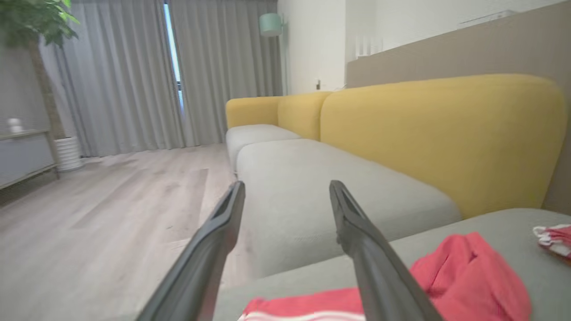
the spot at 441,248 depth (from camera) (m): 0.31
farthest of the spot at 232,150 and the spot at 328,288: spot at 232,150
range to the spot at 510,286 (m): 0.23
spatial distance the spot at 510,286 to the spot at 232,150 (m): 1.65
